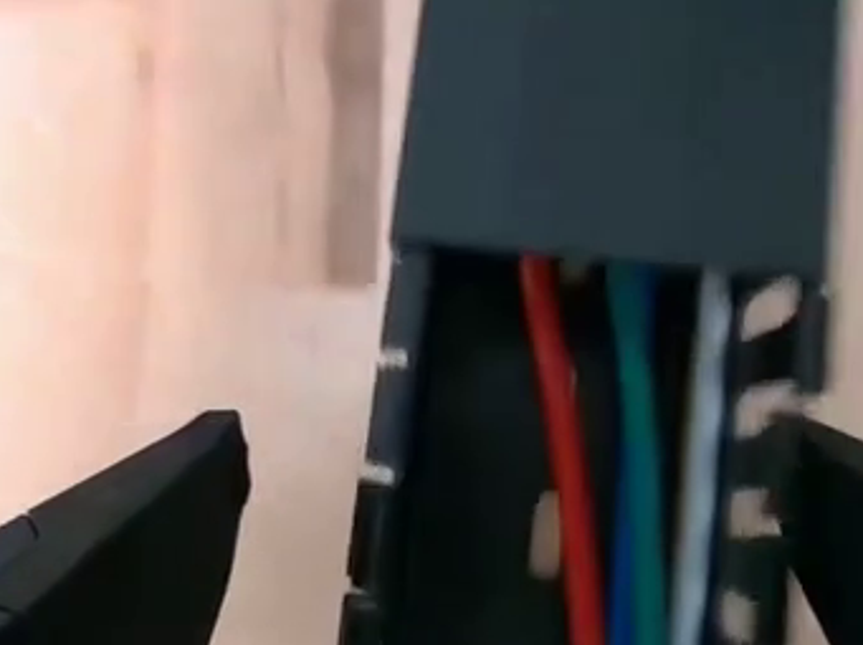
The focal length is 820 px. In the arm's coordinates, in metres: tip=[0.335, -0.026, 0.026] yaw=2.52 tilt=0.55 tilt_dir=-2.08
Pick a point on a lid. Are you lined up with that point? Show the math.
Lid: at (626, 31)
Spot straight below the gripper: (518, 464)
Offset right in the image ≈ 0.012 m
Offset up in the image ≈ 0.050 m
Image right, in the arm's axes = (cos(yaw), sin(yaw)) = (cos(2.52), sin(2.52)) = (-0.813, 0.582)
Image up, in the arm's axes = (-sin(yaw), cos(yaw)) = (-0.582, -0.813)
Move = offset right × image right + offset up × image up = 0.012 × (-0.813, 0.582) + 0.050 × (-0.582, -0.813) = (-0.039, -0.034) m
Target = tip + move = (0.335, -0.026) + (-0.039, -0.034) = (0.296, -0.060) m
Length of the move = √((-0.039)² + (-0.034)²) = 0.052 m
Lined up (within 0.02 m)? 0.052 ≥ 0.02, so no
